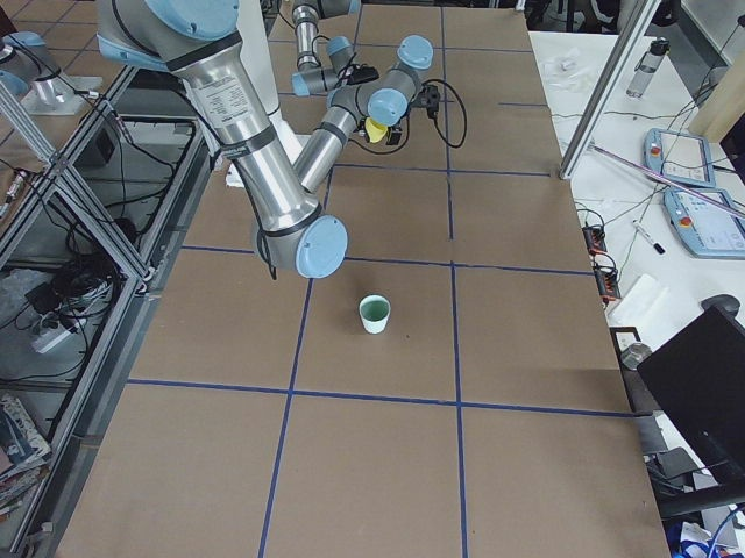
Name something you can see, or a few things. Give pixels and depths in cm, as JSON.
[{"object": "clear water bottle", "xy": [650, 62], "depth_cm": 181.0}, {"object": "aluminium frame post", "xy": [639, 20], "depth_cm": 101.6}, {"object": "black monitor", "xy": [694, 381], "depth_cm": 84.1}]
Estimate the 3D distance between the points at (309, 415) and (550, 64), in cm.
193.0
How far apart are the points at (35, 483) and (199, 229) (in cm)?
114.8
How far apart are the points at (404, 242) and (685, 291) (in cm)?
87.2
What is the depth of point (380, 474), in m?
0.918
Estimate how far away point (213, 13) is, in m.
0.562
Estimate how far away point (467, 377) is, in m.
1.044
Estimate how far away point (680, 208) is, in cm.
147.5
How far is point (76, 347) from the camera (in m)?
1.868
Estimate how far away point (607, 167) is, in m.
1.633
